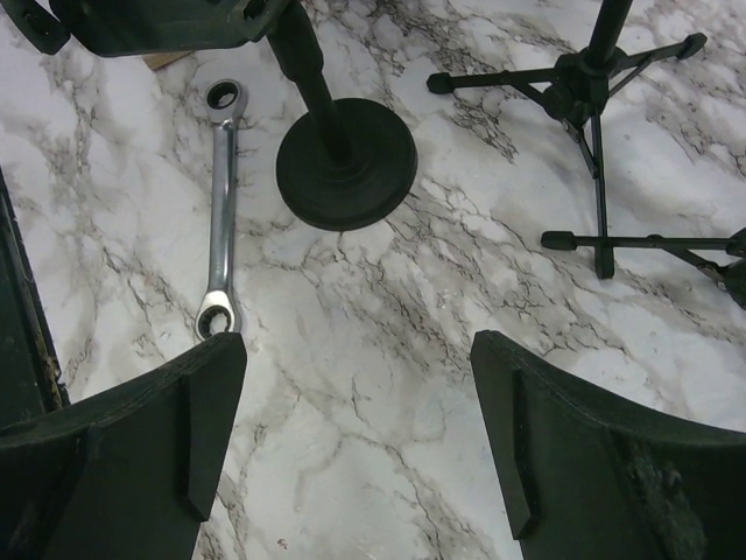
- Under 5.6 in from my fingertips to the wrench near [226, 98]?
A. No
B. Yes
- A
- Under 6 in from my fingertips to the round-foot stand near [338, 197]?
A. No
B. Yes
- A
